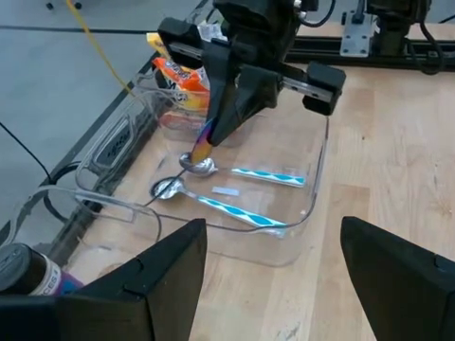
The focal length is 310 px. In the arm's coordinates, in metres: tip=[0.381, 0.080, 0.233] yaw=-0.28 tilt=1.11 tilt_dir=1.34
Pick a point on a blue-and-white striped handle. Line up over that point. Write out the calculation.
Blue-and-white striped handle: pixel (283, 179)
Where the gripper would land: below the image
Offset right in the image: about 0.022 m
Offset up in the image: about 0.221 m
Image right, in the arm's axes = (cos(yaw), sin(yaw)) = (cos(-0.28), sin(-0.28)) = (0.961, -0.276)
Image up, in the arm's axes = (-sin(yaw), cos(yaw)) = (0.276, 0.961)
Move = offset right * image right + offset up * image up = 0.022 * (0.961, -0.276) + 0.221 * (0.276, 0.961) = (0.082, 0.206) m
Target = tip + move = (0.381, 0.080) + (0.082, 0.206) = (0.463, 0.286) m
Length of the move = sqrt(0.082^2 + 0.206^2) = 0.222 m
Lined up to begin with (within 0.02 m)? 0.222 >= 0.02, so no
